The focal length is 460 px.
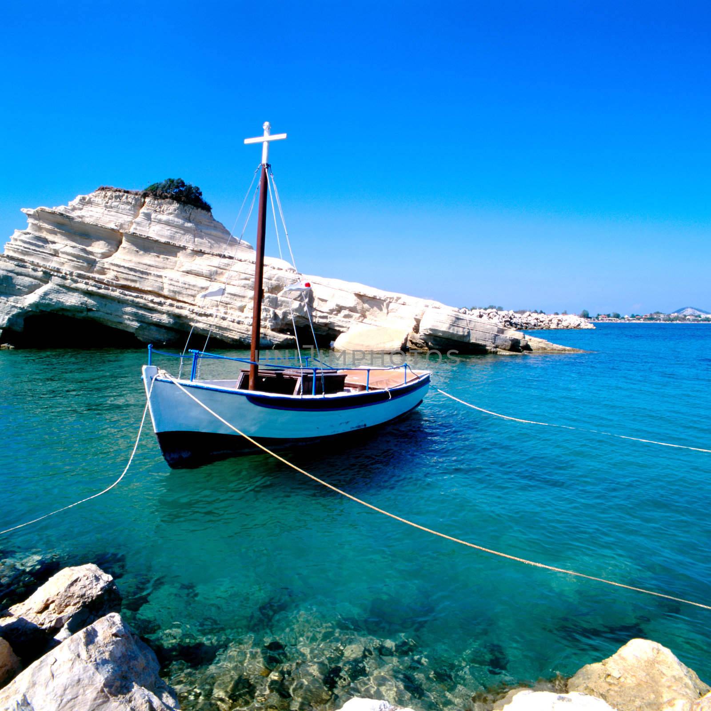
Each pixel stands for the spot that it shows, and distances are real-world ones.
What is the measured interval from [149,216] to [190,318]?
30.2ft

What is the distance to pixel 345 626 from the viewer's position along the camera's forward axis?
5996mm

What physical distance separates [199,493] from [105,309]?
27.6 metres

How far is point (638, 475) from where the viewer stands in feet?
37.8

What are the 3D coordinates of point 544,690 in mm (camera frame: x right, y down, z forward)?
(2071, 3681, 5082)

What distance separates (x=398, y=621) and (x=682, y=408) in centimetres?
1861

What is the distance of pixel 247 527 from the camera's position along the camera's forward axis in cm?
852

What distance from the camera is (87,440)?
12.9 m

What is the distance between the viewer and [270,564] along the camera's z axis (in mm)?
7379

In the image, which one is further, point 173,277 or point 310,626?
point 173,277

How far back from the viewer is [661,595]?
6805 millimetres

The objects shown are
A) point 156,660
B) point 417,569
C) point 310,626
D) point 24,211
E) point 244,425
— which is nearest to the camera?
point 156,660

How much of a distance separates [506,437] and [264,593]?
10127mm

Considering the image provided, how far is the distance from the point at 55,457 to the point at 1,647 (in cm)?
835

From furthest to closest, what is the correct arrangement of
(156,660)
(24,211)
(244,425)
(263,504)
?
1. (24,211)
2. (244,425)
3. (263,504)
4. (156,660)

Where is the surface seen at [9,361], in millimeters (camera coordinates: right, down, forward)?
(-19452, 313, 26062)

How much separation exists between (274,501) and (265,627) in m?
3.76

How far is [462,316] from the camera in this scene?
38.4 m

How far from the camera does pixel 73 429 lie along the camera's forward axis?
45.1 ft

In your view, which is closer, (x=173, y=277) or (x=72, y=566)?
(x=72, y=566)

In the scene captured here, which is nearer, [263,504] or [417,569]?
[417,569]

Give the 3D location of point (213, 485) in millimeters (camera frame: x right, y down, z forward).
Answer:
(-3190, 2921, 10367)

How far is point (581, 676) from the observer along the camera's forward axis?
5133mm
